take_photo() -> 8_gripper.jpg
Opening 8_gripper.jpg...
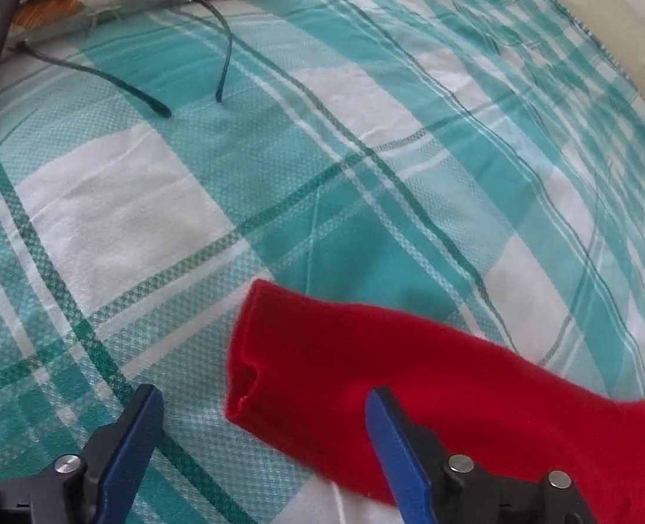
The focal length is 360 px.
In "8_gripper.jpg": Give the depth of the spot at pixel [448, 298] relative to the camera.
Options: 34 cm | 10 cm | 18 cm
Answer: 18 cm
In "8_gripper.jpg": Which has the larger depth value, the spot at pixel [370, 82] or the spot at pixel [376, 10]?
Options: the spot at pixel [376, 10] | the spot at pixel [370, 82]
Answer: the spot at pixel [376, 10]
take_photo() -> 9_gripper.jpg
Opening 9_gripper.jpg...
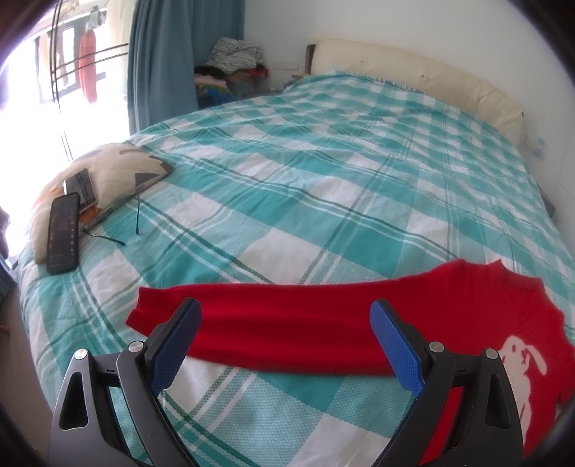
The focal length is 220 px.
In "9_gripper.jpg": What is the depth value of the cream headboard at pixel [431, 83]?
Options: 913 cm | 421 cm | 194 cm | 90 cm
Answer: 90 cm
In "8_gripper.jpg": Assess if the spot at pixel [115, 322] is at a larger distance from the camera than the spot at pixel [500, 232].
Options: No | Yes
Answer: No
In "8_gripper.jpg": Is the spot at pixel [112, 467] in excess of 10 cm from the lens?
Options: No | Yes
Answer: No
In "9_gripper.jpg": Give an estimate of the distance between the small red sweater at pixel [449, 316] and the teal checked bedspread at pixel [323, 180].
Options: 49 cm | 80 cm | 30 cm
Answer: 30 cm
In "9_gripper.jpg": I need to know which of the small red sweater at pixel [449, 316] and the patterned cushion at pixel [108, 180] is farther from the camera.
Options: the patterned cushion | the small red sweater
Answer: the patterned cushion
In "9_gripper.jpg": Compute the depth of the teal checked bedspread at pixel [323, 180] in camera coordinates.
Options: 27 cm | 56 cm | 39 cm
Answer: 39 cm
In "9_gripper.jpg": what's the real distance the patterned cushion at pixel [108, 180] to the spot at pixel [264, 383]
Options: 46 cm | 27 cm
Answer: 46 cm
